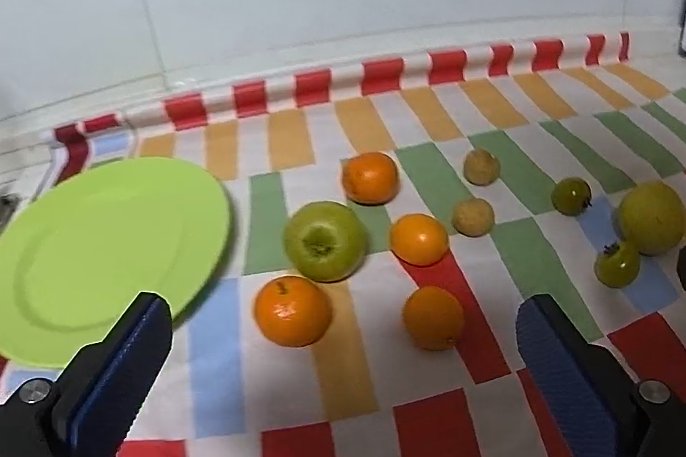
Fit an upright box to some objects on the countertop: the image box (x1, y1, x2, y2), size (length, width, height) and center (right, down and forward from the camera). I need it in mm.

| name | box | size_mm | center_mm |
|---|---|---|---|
| orange fruit | [402, 286, 464, 350] | [29, 28, 26] | [48, 51, 238] |
| orange fruit | [253, 275, 333, 347] | [39, 29, 34] | [-26, 49, 244] |
| green cherry tomato | [595, 241, 640, 288] | [29, 17, 24] | [168, 31, 245] |
| orange fruit | [390, 213, 448, 266] | [34, 21, 27] | [48, 12, 280] |
| small brown longan | [452, 197, 495, 237] | [29, 16, 21] | [87, -4, 296] |

